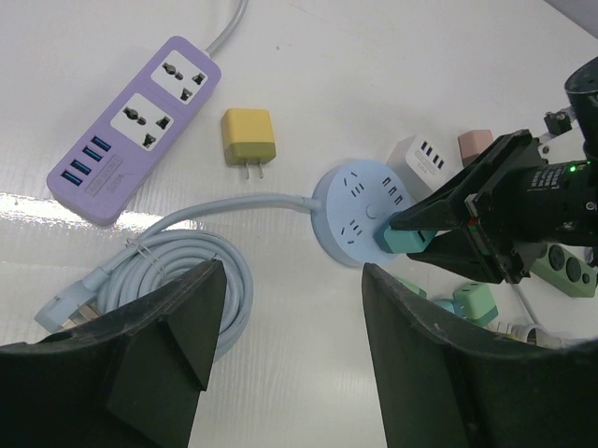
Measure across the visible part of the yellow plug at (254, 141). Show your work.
Physical size ≈ 4.4 cm
Edge pixels: (223, 145), (274, 140)
Size in pixels = √((274 − 223)² + (145 − 140)²) = 51 px
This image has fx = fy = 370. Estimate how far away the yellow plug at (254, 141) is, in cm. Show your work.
Depth = focal length × physical size / size in pixels = 370 × 4.4 / 51 = 31.9 cm
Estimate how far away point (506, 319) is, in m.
0.486
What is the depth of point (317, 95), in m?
0.381
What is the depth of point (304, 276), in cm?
35.2
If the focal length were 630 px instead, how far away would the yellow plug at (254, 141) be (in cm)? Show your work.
Depth = focal length × physical size / size in pixels = 630 × 4.4 / 51 = 54.4 cm
